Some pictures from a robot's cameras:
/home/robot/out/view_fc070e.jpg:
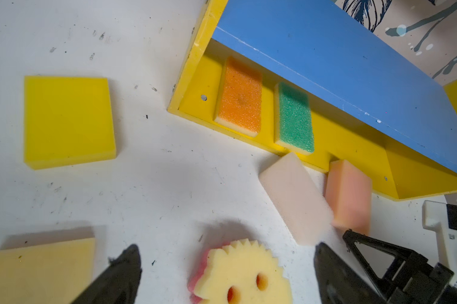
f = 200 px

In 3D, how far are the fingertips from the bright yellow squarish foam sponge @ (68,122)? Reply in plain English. 19.7 cm.
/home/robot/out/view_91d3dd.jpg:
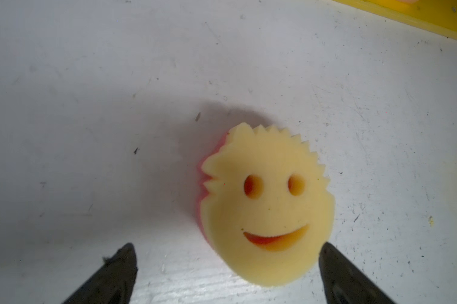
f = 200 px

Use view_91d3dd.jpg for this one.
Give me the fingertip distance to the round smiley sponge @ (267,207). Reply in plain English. It measures 5.5 cm.
